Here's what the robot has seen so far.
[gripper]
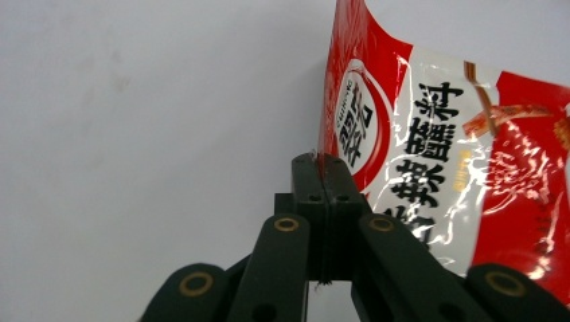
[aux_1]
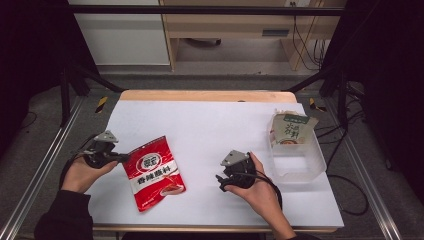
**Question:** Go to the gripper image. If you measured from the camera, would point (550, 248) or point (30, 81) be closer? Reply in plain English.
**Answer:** The nearer to the camera, of point (550, 248) and point (30, 81), is point (550, 248).

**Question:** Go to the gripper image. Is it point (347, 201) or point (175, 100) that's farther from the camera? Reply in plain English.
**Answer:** As for point (347, 201) and point (175, 100), the farther away is point (175, 100).

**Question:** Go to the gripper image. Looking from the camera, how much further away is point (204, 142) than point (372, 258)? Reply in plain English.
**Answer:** Point (204, 142) sits deeper in the scene than point (372, 258), by 11.8 cm.

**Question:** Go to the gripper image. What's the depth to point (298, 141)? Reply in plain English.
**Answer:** Seen from the camera, point (298, 141) lies at a depth of 18.5 cm.

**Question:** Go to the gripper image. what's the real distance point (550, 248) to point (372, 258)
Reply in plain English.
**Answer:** The Euclidean distance from point (550, 248) to point (372, 258) measures 13.4 cm.

